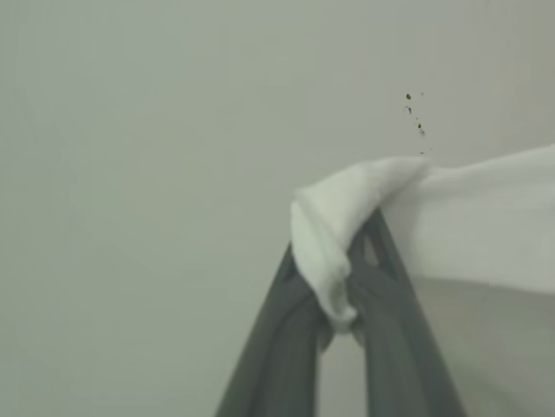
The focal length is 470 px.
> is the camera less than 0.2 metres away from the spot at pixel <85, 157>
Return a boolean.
False
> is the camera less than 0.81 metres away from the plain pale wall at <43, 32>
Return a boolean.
True
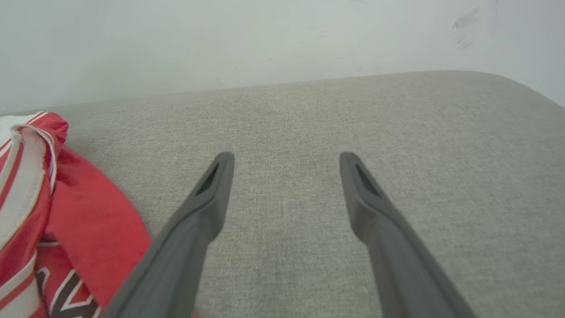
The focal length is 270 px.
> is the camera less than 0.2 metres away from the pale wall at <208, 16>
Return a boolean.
False
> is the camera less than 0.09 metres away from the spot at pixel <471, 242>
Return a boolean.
False
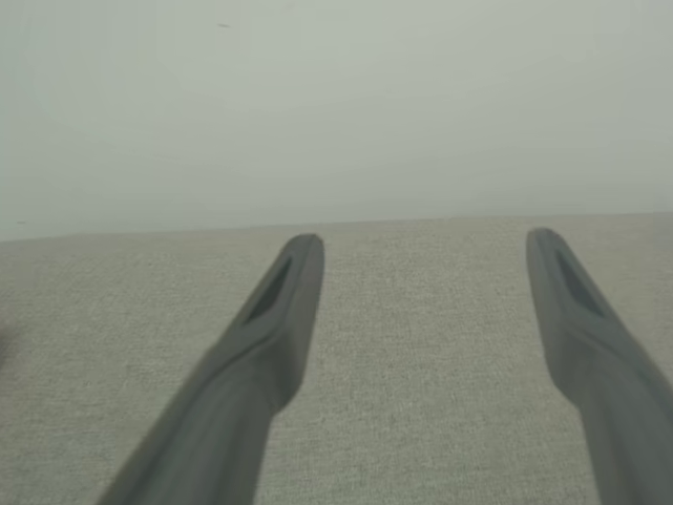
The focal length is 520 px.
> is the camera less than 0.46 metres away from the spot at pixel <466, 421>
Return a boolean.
True
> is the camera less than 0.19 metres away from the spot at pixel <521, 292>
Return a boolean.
False
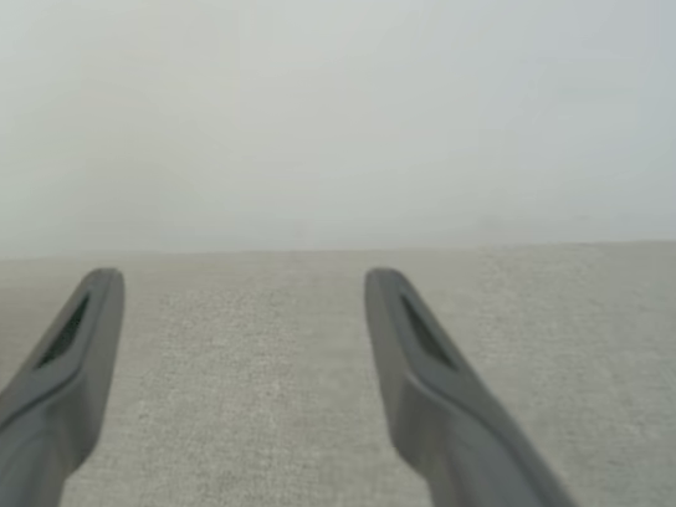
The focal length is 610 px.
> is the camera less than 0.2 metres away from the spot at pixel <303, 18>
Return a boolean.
False
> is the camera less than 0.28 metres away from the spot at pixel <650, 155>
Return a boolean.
False
